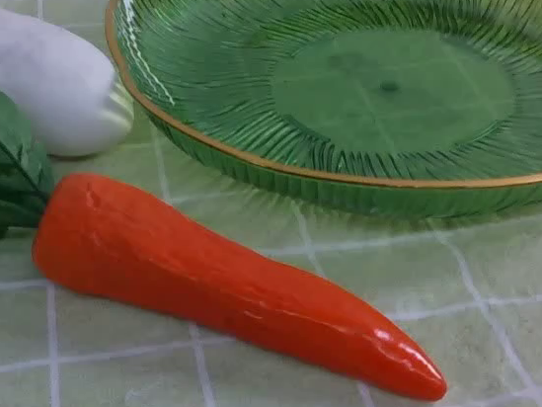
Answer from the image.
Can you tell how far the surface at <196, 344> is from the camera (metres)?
around 0.294 metres

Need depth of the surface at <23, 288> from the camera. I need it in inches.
around 12.3 inches

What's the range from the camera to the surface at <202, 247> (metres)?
around 0.290 metres

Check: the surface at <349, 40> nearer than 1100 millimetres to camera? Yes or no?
yes

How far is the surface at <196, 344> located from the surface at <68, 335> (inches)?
around 1.7 inches

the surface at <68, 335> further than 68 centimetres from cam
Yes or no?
no

